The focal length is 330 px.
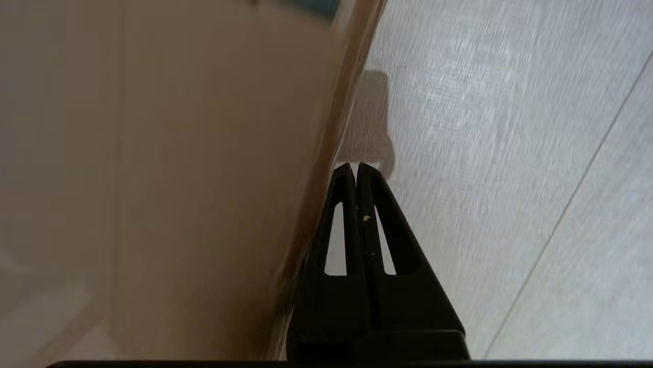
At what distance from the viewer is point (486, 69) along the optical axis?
0.591 feet

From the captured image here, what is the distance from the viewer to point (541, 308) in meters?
0.252

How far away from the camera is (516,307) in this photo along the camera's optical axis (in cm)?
25.4

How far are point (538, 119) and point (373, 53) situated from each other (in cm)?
10.4

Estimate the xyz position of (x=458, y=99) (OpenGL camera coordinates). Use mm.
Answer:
(75, 50, -190)

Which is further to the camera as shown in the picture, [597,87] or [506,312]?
[506,312]

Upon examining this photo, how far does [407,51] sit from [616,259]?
0.681ft

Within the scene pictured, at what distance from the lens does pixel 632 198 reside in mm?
206

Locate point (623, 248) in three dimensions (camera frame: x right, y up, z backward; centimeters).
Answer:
(20.3, -4.3, -22.3)

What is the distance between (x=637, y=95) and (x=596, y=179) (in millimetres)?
52

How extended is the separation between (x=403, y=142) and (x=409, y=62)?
0.047 meters

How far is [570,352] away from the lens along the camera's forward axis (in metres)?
0.262

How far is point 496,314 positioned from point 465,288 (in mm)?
38

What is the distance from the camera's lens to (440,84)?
0.614ft

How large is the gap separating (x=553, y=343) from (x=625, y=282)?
7.4cm

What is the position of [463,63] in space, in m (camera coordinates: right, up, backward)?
(0.075, 0.068, -0.180)

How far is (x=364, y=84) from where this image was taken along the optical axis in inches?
7.45

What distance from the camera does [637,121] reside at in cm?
18.6

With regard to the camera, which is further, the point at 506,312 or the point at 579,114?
the point at 506,312

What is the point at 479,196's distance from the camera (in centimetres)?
21.5
